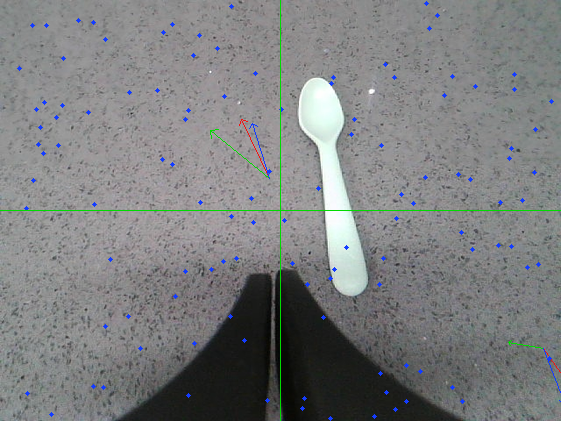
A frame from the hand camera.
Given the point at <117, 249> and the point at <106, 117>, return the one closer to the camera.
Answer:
the point at <117, 249>
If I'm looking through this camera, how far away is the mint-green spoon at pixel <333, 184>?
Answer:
30.2 cm
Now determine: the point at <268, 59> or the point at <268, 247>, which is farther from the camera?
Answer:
the point at <268, 59>
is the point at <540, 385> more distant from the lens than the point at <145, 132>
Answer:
nope
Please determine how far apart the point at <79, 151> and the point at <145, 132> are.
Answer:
5.2 cm
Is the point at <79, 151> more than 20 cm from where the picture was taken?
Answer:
yep
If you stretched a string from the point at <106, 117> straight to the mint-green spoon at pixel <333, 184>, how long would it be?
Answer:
18.9 cm
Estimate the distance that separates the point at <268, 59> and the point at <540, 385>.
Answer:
30.0 cm
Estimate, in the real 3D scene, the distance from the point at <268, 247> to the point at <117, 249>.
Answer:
10.4 cm
